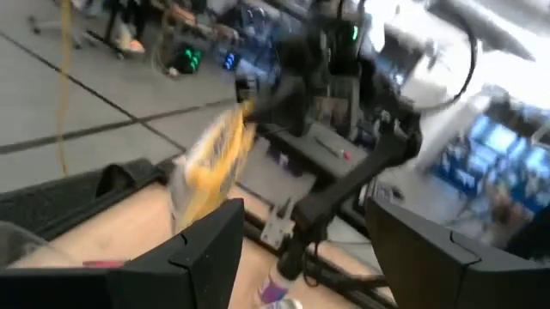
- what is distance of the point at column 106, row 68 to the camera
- 3.23 meters
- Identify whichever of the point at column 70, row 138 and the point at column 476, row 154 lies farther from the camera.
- The point at column 476, row 154
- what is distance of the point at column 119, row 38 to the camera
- 3.64 meters
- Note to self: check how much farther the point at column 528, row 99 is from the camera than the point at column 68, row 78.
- 1.44 meters
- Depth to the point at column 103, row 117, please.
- 2.36 meters
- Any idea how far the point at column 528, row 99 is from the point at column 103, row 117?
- 5.44 meters
